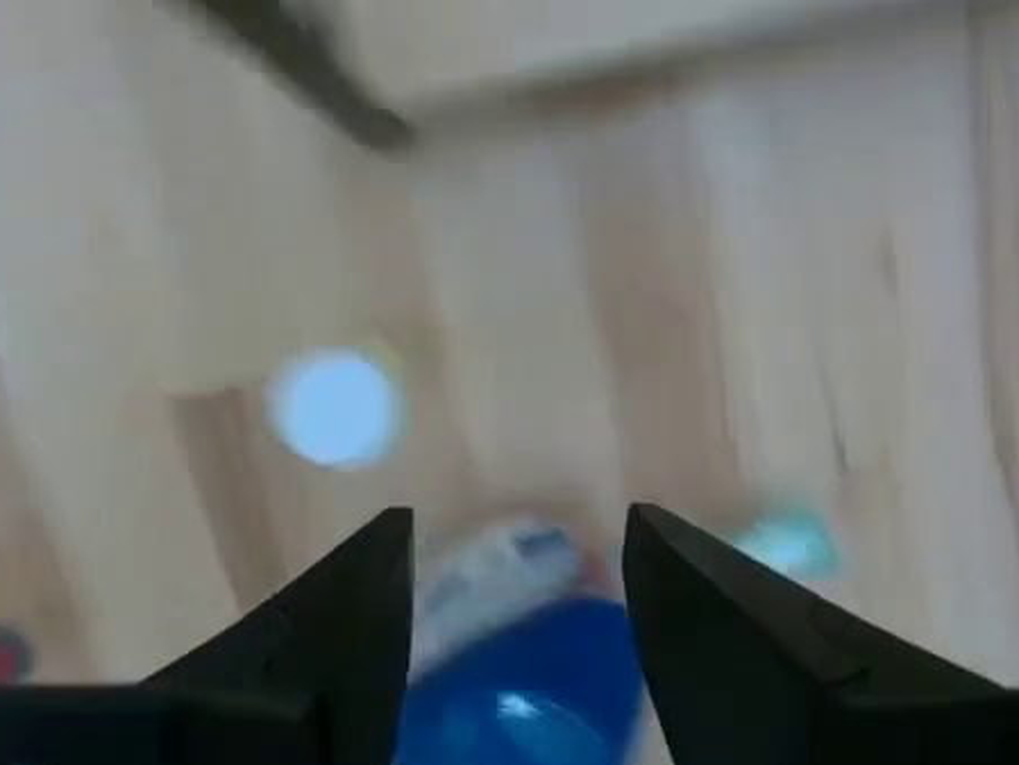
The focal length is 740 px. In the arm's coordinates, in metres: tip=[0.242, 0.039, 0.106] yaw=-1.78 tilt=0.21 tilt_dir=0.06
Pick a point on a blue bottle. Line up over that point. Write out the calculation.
Blue bottle: pixel (509, 704)
Spot straight below the gripper: (510, 410)
Error right in the image ≈ 0.000 m
Error up in the image ≈ -0.046 m
Image right, in the arm's axes = (cos(yaw), sin(yaw)) = (cos(-1.78), sin(-1.78)) = (-0.208, -0.978)
Image up, in the arm's axes = (-sin(yaw), cos(yaw)) = (0.978, -0.208)
Move = error right × image right + error up × image up = 0.000 × (-0.208, -0.978) + (-0.046) × (0.978, -0.208) = (-0.045, 0.010) m
New position = tip + move = (0.242, 0.039) + (-0.045, 0.010) = (0.197, 0.049) m
Distance to move = √((-0.045)² + 0.010²) = 0.046 m
Already lined up (within 0.02 m)? 0.046 ≥ 0.02, so no
